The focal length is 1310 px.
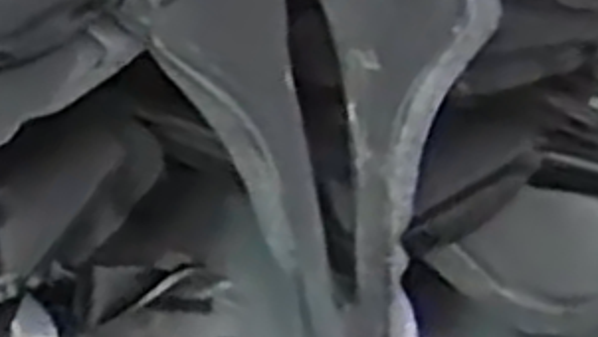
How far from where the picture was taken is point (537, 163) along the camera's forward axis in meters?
0.570

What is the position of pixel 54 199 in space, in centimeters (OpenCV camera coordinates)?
(-9.4, 1.2, 49.8)

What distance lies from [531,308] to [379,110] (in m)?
0.103

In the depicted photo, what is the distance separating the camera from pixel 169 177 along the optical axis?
54.9cm

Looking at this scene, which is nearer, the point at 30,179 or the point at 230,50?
the point at 30,179

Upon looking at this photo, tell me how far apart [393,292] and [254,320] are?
6.3 cm

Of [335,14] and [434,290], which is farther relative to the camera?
[335,14]

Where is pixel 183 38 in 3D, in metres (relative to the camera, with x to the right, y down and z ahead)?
(-0.051, -0.057, 0.569)

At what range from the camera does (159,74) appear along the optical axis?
55.3 centimetres

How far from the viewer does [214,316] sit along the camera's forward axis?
21.11 inches

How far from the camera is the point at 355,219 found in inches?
21.12

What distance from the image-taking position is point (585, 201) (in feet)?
1.866

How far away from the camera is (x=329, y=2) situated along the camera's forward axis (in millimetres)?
593

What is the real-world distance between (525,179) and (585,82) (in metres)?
0.084

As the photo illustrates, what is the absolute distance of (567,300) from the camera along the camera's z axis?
53.1 centimetres

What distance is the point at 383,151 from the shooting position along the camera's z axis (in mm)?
544

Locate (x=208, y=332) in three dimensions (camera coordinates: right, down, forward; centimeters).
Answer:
(-3.7, 6.6, 53.2)

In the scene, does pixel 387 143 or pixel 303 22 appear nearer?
pixel 387 143

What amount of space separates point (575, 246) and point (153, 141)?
0.182 m

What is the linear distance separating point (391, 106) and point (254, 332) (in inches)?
4.39
